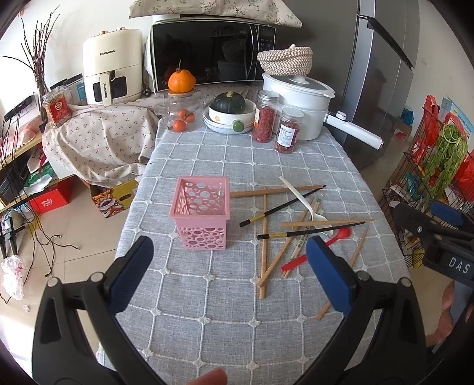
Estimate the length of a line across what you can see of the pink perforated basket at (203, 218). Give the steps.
Actual size: about 11.5 cm
Opposite edges: (199, 176), (199, 249)
Size in the image = 249 - 176 = 73 px
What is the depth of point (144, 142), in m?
0.61
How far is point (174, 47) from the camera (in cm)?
43.1
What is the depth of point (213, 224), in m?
0.23
